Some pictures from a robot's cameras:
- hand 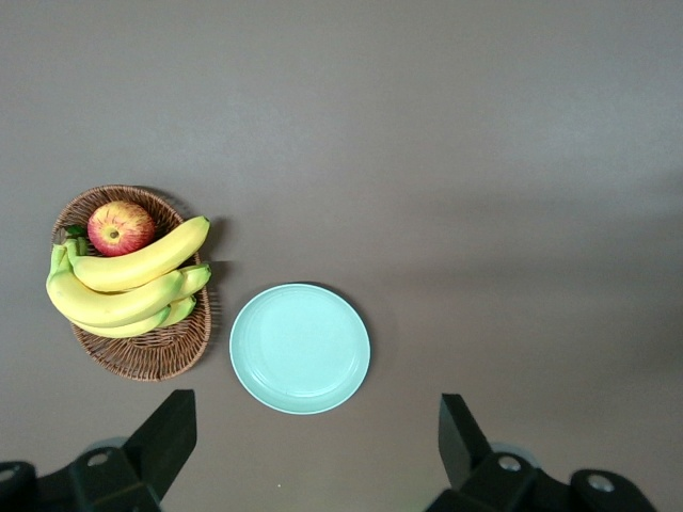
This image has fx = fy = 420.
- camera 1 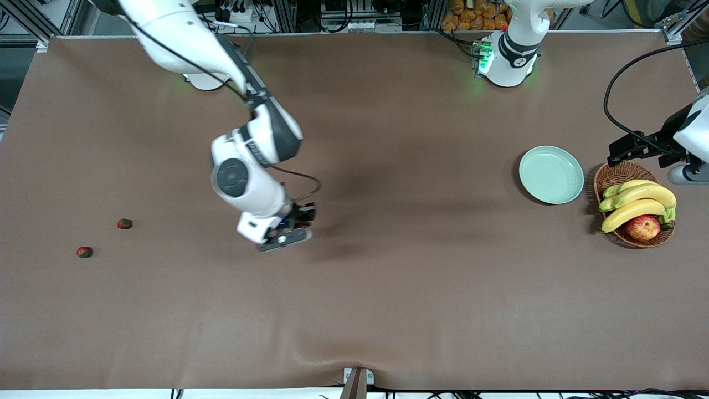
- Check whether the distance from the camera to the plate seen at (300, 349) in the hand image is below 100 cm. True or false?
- true
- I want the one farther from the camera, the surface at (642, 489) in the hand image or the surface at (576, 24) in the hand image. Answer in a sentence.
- Between the surface at (642, 489) in the hand image and the surface at (576, 24) in the hand image, the one lying at greater depth is the surface at (642, 489) in the hand image.
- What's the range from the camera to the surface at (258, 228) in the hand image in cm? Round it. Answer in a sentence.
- The distance between the lens and the surface at (258, 228) in the hand image is 57 cm.
